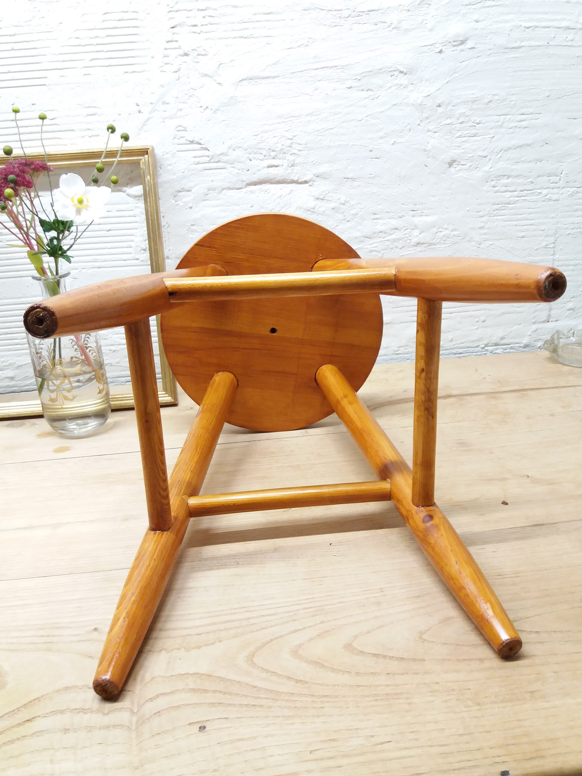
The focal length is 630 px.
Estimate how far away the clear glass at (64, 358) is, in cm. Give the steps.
Edge pixels: (51, 275), (83, 434)
Real size ≈ 22.1 cm
Size in the image = sqrt((83 - 51)^2 + (434 - 275)^2) = 162 px
Depth = focal length * real size / size in the image = 630 * 22.1 / 162 = 85.9 cm
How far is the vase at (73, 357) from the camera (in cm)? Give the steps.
Edge pixels: (50, 276), (82, 435)
Real size ≈ 22.1 cm
Size in the image = sqrt((82 - 50)^2 + (435 - 276)^2) = 162 px
Depth = focal length * real size / size in the image = 630 * 22.1 / 162 = 85.9 cm
